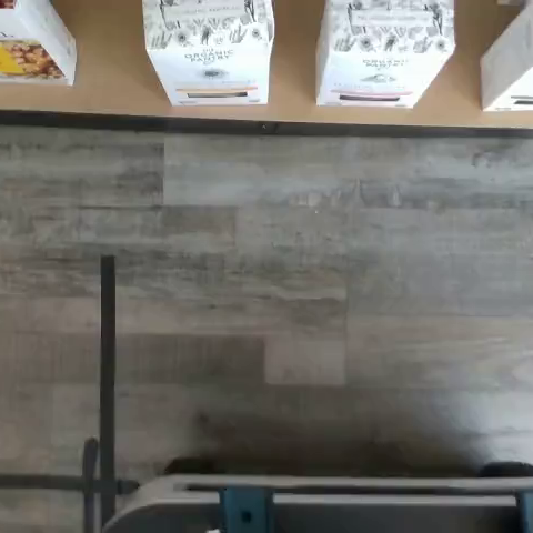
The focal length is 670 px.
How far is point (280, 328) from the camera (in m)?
0.883
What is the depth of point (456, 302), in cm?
88.6
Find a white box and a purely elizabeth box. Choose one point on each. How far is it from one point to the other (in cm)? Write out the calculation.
White box: pixel (210, 47), depth ~ 65.1 cm
Purely elizabeth box: pixel (17, 41), depth ~ 69.9 cm
Difference across the image ~ 20.5 cm
Depth difference = 69.9 - 65.1 = 4.8 cm
Total distance = sqrt(difference across the image**2 + depth difference**2) = sqrt(20.5**2 + 4.8**2) = 21.1 cm
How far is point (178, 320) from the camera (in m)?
0.886
